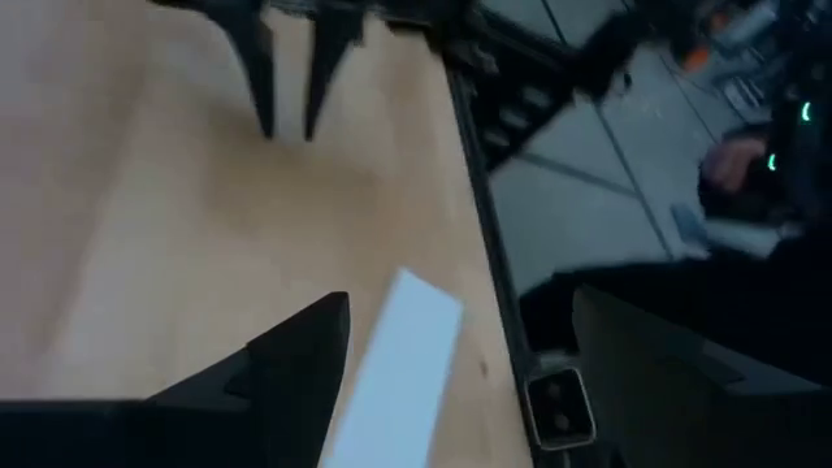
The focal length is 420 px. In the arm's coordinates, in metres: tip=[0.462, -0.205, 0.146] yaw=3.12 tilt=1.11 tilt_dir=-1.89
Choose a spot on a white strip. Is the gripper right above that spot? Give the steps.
White strip: pixel (388, 421)
Where the gripper would land: (297, 434)
Gap right in the image ≈ 0.048 m
Gap up in the image ≈ 0.012 m
Image right, in the arm's axes = (cos(yaw), sin(yaw)) = (cos(3.12), sin(3.12)) = (-1.000, 0.022)
Image up, in the arm's axes = (-sin(yaw), cos(yaw)) = (-0.022, -1.000)
Move = gap right × image right + gap up × image up = 0.048 × (-1.000, 0.022) + 0.012 × (-0.022, -1.000) = (-0.048, -0.011) m
New position = tip + move = (0.462, -0.205) + (-0.048, -0.011) = (0.414, -0.216) m
Length of the move = √((-0.048)² + (-0.011)²) = 0.049 m
Lined up (within 0.02 m)? 0.049 ≥ 0.02, so no
